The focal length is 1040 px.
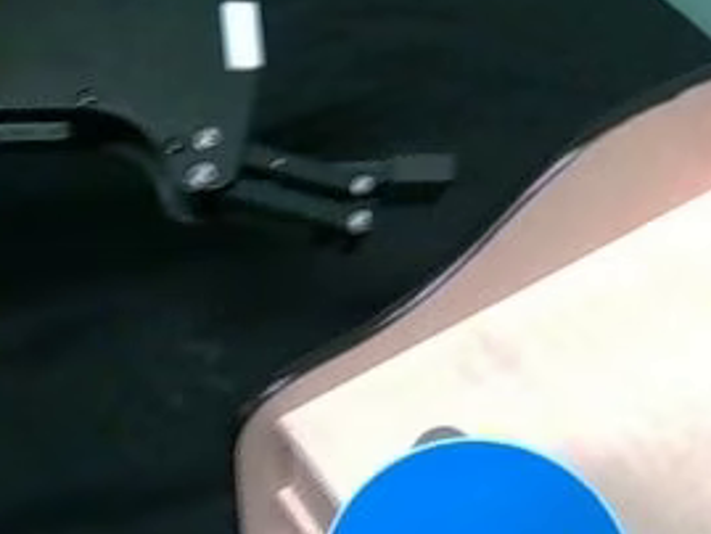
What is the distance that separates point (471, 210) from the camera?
0.44m

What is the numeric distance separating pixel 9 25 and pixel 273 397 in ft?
0.38

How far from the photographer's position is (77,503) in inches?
13.37

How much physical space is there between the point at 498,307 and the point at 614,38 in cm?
27.8

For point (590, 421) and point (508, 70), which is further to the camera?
point (508, 70)

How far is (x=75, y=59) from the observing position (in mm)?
272

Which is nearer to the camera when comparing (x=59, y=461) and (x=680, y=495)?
(x=680, y=495)

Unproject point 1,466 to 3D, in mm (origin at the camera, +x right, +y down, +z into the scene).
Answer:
(-115, 65, 347)

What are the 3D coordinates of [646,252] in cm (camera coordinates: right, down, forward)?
(8.8, -0.4, 31.1)

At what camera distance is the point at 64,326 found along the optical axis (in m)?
0.39

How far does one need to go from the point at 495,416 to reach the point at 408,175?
0.07m

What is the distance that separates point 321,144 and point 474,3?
135 mm

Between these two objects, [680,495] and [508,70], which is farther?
[508,70]

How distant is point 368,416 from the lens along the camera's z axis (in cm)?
26.8

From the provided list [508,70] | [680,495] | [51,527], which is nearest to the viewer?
[680,495]

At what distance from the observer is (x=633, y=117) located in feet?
0.88

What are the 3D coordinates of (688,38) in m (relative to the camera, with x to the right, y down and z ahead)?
(0.172, -0.118, 0.527)

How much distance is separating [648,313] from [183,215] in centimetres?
13.4

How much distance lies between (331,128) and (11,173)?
0.14m

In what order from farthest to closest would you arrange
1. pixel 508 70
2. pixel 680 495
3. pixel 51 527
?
pixel 508 70
pixel 51 527
pixel 680 495

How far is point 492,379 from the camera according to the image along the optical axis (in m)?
0.28

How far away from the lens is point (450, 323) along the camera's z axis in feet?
0.93

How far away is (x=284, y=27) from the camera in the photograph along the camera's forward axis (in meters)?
0.51
